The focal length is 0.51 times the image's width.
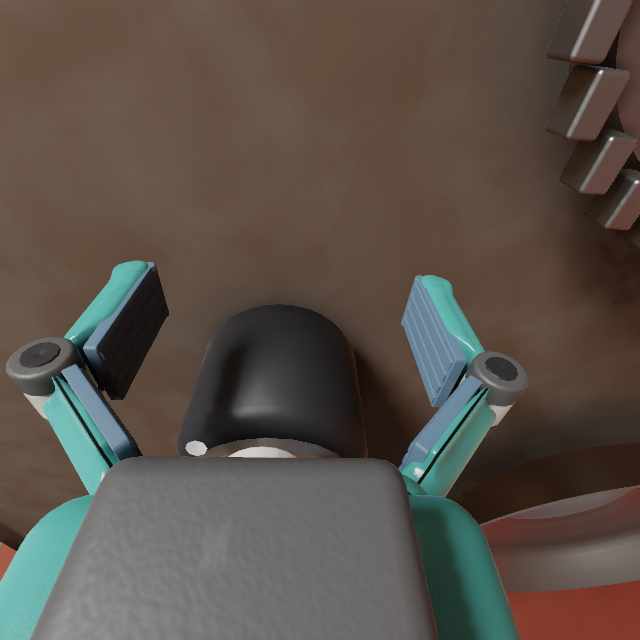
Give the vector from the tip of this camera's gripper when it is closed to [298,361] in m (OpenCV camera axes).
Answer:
(0.003, 0.030, 0.021)

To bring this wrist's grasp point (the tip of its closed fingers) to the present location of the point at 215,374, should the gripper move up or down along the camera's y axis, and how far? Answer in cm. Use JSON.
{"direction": "down", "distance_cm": 3.6}

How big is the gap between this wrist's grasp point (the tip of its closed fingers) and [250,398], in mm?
46

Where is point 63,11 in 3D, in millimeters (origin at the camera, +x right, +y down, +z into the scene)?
(-82, -98, 108)

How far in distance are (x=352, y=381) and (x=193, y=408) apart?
7.7 centimetres

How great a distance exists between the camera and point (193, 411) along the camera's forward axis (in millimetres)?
150

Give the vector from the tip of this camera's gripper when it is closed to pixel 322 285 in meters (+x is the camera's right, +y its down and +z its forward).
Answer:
(0.014, -0.008, 0.046)

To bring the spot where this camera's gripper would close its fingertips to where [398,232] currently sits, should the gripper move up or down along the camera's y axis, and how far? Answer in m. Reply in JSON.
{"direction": "up", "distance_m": 0.031}

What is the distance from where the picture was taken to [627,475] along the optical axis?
22.7 cm

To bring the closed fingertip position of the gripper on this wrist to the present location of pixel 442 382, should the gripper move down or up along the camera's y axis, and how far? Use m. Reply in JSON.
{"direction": "down", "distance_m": 0.030}

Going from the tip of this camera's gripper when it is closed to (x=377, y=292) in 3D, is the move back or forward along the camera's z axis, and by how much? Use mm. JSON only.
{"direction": "forward", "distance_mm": 50}

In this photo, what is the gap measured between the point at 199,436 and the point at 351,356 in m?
0.089

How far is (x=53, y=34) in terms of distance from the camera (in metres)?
0.112

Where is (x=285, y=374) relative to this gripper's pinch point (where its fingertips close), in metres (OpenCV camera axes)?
(-0.003, 0.034, 0.013)

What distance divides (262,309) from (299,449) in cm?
7.8

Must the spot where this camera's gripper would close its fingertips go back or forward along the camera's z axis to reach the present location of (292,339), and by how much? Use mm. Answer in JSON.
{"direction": "forward", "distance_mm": 30}

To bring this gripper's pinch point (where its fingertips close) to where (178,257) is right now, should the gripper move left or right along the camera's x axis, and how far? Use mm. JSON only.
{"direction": "left", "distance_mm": 58}

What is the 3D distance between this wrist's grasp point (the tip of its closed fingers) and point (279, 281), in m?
0.046

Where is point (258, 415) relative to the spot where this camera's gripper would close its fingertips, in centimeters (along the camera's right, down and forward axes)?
(-1.2, 4.9, 0.0)

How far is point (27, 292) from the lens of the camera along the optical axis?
18.0cm
